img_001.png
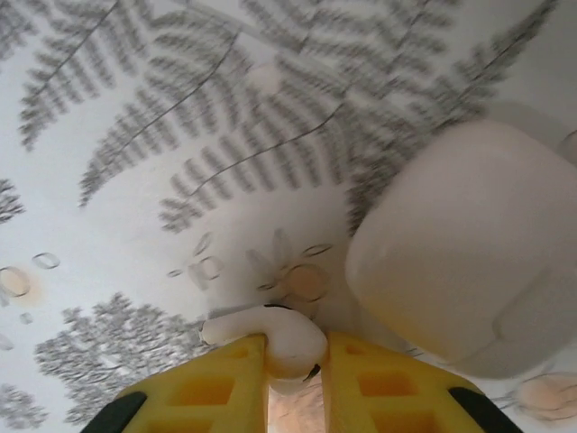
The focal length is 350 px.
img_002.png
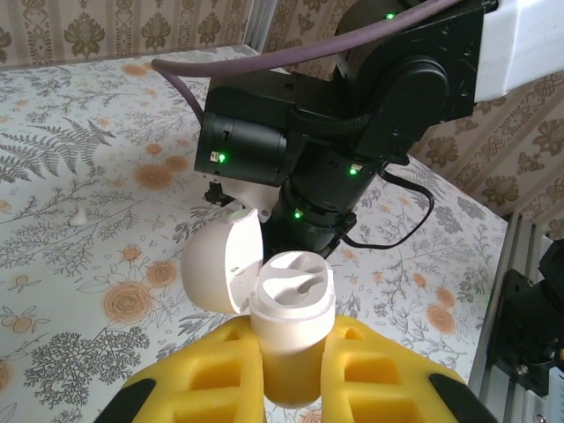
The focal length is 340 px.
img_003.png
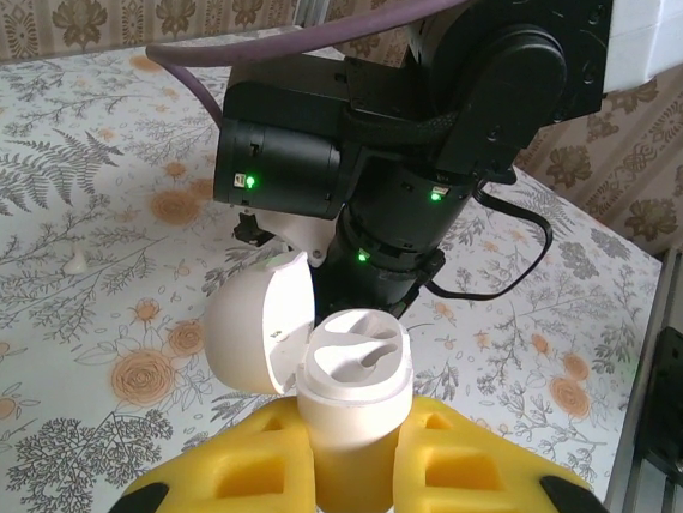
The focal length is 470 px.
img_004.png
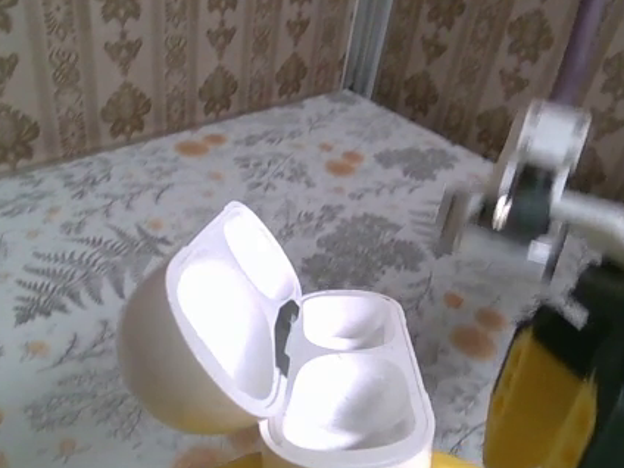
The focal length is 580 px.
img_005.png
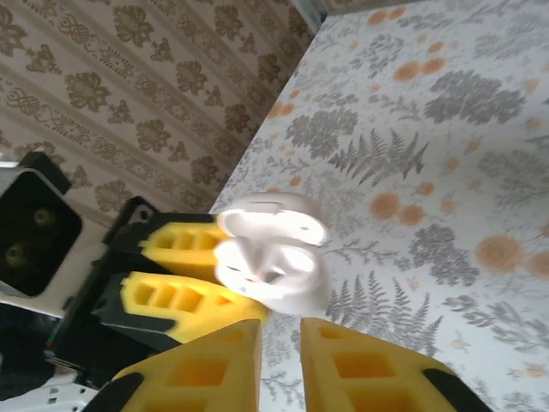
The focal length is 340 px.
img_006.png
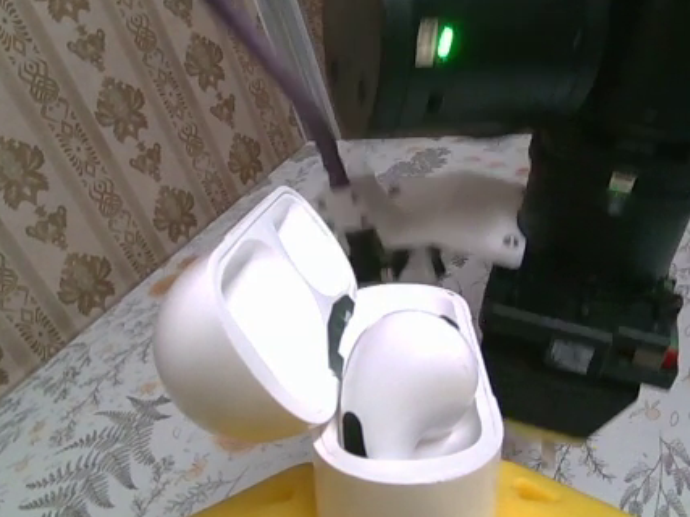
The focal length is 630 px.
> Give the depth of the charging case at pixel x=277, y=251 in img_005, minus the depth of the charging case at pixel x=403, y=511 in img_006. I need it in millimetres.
70
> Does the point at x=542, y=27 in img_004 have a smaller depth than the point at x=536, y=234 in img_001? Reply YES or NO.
NO.
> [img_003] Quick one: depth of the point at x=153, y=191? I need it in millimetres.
438
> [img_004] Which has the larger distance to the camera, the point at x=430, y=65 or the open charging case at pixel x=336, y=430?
point at x=430, y=65
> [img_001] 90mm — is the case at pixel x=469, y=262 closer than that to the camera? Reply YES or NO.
YES.
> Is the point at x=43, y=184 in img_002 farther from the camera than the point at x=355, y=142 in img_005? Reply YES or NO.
NO.
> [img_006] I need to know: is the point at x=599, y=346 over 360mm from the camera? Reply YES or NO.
NO.
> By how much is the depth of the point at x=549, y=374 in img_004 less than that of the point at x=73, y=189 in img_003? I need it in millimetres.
176
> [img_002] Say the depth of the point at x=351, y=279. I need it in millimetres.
423
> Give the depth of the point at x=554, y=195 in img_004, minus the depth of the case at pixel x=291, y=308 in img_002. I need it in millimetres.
104
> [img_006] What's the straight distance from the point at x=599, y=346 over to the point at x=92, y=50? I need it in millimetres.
660
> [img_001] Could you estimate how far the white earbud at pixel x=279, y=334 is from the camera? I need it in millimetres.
84
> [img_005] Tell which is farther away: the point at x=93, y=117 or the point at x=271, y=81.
point at x=271, y=81
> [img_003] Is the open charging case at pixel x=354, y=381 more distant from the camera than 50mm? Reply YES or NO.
YES.
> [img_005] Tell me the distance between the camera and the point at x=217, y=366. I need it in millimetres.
71
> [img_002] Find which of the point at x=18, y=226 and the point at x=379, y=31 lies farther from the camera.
point at x=18, y=226
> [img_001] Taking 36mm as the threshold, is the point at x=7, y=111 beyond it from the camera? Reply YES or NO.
YES.
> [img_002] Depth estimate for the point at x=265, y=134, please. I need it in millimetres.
208
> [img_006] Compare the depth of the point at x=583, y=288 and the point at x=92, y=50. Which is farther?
point at x=92, y=50
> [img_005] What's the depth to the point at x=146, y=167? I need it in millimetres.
672
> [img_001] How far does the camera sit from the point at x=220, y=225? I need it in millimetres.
86
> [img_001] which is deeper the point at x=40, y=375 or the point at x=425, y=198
point at x=40, y=375
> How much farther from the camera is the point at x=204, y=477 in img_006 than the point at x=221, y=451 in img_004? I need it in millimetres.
64
